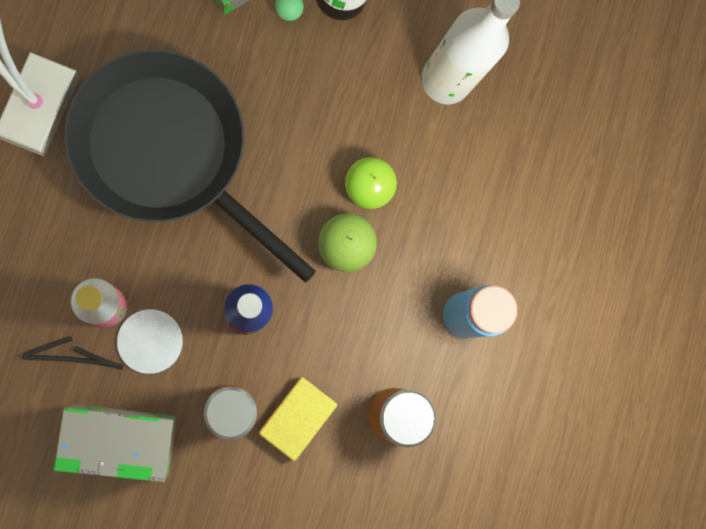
From the viewpoint of this photo, the pan at pixel (162,143) is 1.3 m away.
From the lens, the can at pixel (401,416) is about 1.2 m away.
The distance between the lens and the spot at pixel (372,173) is 1.3 m.
The camera sees the spot at pixel (142,412) at a depth of 1.3 m.
A straight line from the spot at pixel (142,412) to the pan at pixel (162,143) would be 0.4 m long.
The spot at pixel (442,92) has a depth from the camera of 1.3 m.
distance from the can at pixel (401,416) to the spot at pixel (345,264) is roughly 0.2 m
